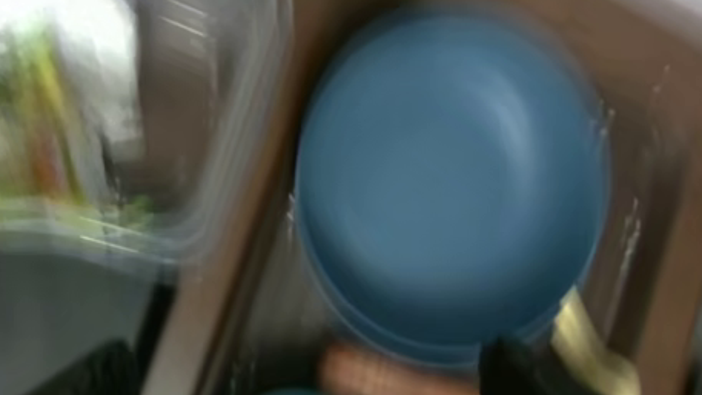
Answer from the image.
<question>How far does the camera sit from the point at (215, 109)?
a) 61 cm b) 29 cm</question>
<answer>b)</answer>
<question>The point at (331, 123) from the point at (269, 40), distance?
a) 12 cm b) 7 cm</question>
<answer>b)</answer>
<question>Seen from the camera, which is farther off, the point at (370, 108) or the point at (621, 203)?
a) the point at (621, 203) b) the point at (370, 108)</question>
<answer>a)</answer>
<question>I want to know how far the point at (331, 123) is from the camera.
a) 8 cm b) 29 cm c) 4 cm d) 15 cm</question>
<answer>b)</answer>
